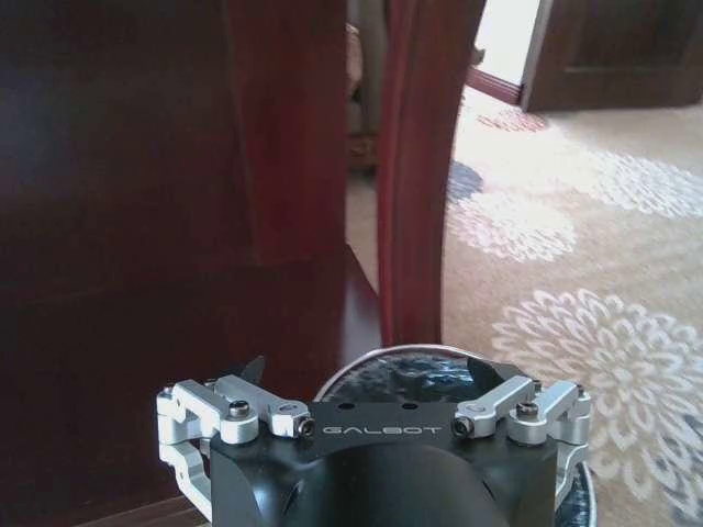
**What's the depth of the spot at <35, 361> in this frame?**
643 millimetres

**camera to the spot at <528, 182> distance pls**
1282 millimetres

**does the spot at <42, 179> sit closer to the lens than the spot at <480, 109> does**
yes

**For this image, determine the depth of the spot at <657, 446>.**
603 millimetres

